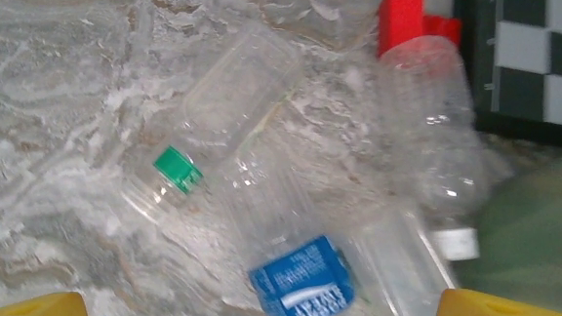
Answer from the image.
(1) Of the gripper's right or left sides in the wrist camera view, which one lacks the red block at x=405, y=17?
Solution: left
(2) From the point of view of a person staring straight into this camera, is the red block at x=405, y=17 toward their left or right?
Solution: left
